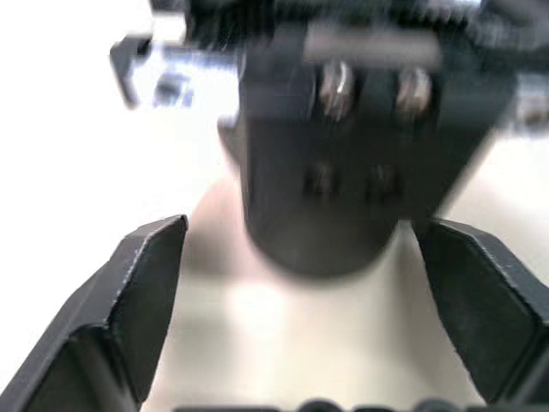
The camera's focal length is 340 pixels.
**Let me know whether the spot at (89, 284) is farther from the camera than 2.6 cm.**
yes

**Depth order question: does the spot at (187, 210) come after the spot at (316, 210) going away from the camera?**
yes

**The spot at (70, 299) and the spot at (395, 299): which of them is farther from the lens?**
the spot at (395, 299)

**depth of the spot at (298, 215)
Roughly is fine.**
7 cm

